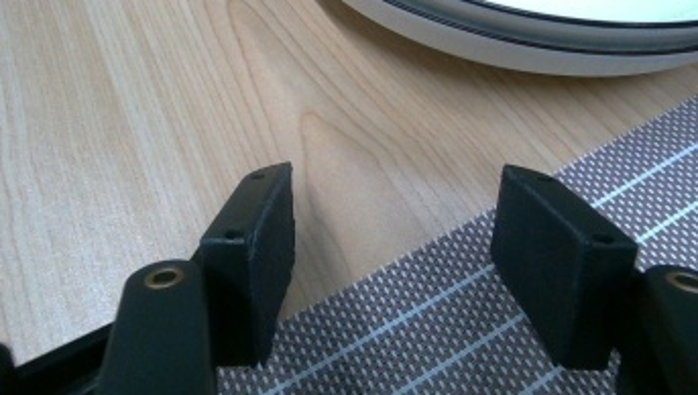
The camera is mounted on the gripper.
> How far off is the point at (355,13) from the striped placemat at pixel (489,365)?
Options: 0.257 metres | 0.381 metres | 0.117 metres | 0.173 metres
0.117 metres
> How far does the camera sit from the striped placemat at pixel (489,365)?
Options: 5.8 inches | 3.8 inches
3.8 inches
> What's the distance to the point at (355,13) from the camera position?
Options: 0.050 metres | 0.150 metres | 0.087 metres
0.150 metres
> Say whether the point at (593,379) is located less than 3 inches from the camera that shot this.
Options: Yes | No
No
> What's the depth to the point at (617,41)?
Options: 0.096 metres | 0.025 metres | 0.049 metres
0.096 metres
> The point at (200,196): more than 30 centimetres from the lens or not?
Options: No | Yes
No
